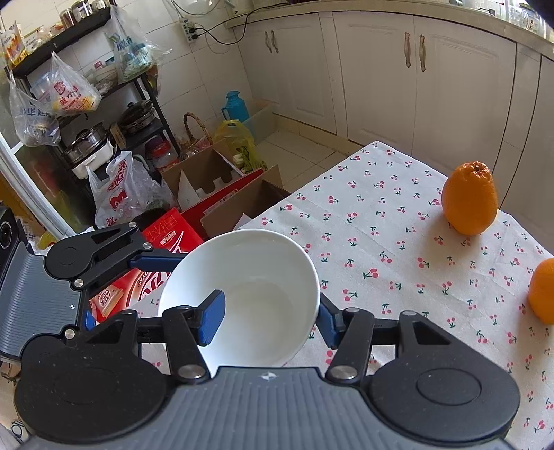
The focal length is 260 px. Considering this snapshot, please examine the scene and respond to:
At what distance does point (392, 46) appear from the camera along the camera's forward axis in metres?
0.67

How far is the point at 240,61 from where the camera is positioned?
1.45m

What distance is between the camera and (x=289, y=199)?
37.5 centimetres

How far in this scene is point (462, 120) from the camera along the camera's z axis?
0.65 metres

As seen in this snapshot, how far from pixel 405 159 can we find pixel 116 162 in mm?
998

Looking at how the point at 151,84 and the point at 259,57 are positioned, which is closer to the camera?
the point at 151,84

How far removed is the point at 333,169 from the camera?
39.8 cm

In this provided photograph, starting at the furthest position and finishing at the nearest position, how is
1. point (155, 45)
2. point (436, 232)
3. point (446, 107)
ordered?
point (155, 45), point (446, 107), point (436, 232)

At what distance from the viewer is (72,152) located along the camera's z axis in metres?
0.93

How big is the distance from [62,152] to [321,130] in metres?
1.44

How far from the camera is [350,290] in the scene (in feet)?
0.87

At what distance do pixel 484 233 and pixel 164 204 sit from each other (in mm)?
1119

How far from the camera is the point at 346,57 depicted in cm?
87.6

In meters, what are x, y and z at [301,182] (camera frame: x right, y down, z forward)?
(0.166, -0.279, 1.279)

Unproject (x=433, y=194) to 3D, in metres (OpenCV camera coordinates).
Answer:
(0.240, -0.063, 0.317)

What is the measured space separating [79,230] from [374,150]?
1.29 metres

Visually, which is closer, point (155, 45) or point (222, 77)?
point (155, 45)

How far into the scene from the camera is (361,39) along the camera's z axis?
2.458ft

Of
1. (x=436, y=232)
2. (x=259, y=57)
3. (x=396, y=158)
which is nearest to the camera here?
(x=436, y=232)

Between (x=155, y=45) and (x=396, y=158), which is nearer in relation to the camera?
(x=396, y=158)

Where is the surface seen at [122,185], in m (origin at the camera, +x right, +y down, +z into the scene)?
(-0.648, -0.236, 0.998)

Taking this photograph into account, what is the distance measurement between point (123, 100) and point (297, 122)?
3.557 feet

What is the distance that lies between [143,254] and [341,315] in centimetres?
14.9
